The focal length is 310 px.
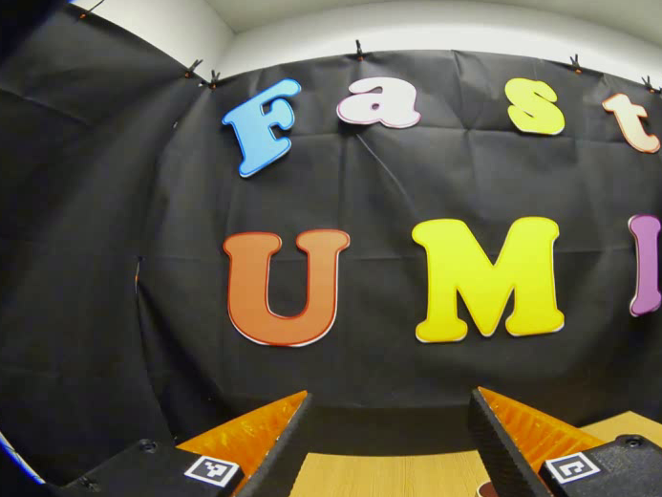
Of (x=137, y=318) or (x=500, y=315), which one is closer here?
(x=500, y=315)

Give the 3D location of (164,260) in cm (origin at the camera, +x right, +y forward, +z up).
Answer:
(-41.0, 67.0, -2.3)

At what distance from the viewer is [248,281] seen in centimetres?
65.2

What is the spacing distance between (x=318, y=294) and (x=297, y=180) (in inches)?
11.68

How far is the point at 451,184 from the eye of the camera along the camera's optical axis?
600mm

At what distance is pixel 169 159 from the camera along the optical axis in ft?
2.437

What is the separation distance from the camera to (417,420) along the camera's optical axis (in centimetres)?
50.3

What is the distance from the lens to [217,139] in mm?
777

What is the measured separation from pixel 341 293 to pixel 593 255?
0.556m

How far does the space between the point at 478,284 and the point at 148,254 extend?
0.769 m

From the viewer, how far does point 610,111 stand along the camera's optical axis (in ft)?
1.654

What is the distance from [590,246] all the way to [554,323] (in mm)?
215

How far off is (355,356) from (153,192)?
2.268 ft

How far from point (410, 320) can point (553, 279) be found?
321 mm

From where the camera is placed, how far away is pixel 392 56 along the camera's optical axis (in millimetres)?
722

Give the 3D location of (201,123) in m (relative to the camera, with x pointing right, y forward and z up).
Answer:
(-0.407, 0.792, 0.420)

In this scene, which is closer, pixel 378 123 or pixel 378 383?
pixel 378 383

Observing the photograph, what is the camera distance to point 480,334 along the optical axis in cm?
52.3

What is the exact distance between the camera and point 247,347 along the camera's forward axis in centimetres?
62.2

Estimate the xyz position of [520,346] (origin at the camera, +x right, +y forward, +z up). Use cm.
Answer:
(37.4, 49.8, -22.3)

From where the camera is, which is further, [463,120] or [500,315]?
[463,120]
